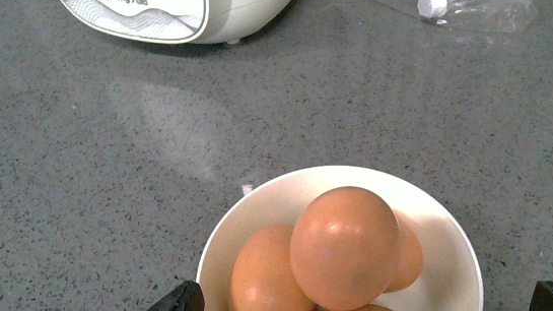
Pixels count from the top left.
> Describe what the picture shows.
A round, pale bowl holding several orange-brown eggs sits on a speckled grey surface, with part of a white object at the top left and a clear, transparent item with a white end at the top right.
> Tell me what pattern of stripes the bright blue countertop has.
The countertop is actually dark grey, and it's speckled rather than striped.
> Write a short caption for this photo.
Brown eggs piled in a pale bowl on a speckled grey countertop.
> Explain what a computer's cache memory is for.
Cache memory keeps frequently used data close to the processor so it can be accessed faster than from main memory.
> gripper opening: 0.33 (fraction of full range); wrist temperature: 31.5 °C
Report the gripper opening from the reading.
The gripper opening is 0.33 of its full range.
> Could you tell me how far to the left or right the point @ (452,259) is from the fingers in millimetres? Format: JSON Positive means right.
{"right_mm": 48}
